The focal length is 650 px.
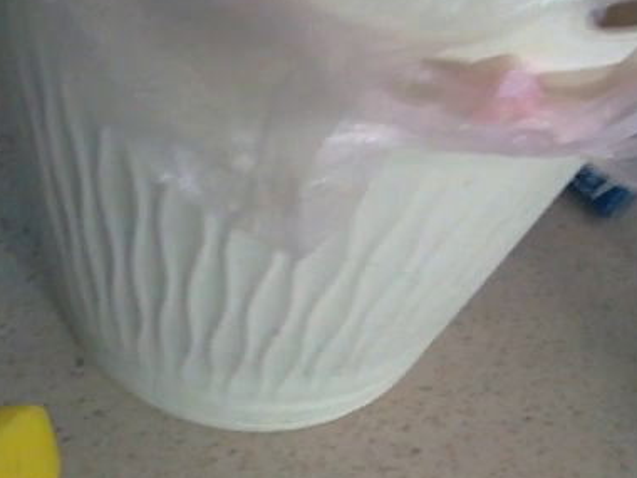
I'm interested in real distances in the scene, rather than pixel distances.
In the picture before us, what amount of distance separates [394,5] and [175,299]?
156mm

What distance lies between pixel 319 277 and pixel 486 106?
0.292 ft

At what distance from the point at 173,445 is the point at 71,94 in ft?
0.619

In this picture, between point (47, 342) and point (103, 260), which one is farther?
point (47, 342)

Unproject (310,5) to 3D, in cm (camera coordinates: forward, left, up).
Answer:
(9.8, 0.1, 3.5)

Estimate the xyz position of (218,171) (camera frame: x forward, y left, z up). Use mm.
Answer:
(120, 18, 12)

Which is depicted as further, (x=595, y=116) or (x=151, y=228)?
(x=151, y=228)

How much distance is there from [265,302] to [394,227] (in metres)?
0.057

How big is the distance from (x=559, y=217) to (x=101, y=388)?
323 millimetres

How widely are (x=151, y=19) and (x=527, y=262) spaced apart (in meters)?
0.363

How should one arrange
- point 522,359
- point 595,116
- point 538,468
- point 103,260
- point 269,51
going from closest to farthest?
point 269,51 → point 595,116 → point 103,260 → point 538,468 → point 522,359

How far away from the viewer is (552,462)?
1.119 feet

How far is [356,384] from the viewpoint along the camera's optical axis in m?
0.294

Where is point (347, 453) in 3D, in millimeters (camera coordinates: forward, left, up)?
(322, -15, -104)

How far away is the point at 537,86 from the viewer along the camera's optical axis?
13.4 centimetres

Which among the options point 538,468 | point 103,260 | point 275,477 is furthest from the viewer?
point 538,468

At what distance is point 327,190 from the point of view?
0.125m

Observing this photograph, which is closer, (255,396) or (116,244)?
(116,244)

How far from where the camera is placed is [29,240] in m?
0.359

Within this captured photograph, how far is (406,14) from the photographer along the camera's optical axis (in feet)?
0.316

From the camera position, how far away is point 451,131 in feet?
0.422

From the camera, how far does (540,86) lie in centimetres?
13.5

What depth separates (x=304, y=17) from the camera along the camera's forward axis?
9.9cm
